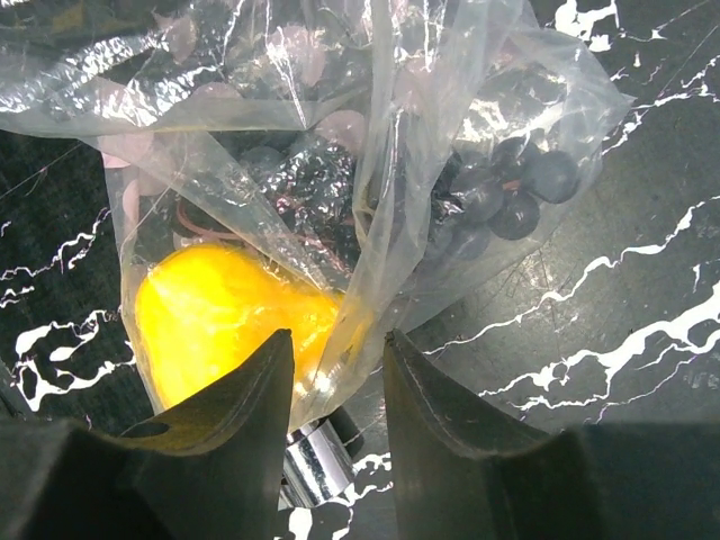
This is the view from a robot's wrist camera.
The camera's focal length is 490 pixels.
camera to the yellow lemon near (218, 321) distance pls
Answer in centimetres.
~16.5 centimetres
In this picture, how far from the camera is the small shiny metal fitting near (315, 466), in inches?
~8.3 inches
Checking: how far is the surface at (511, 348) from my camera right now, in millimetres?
~215 millimetres
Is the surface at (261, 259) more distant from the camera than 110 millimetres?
yes
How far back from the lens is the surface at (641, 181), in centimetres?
~19.8 centimetres
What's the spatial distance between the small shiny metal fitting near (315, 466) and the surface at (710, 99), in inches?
~8.5 inches
